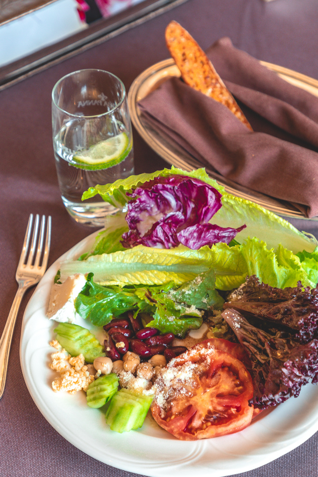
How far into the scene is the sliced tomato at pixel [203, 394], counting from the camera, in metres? 0.416 m
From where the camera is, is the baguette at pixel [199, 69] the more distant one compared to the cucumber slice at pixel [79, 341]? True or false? true
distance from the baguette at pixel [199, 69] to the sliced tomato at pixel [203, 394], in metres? 0.304 m
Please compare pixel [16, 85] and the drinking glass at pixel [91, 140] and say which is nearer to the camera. the drinking glass at pixel [91, 140]
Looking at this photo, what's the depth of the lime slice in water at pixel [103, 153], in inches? 19.8 in
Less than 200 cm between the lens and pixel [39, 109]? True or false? true
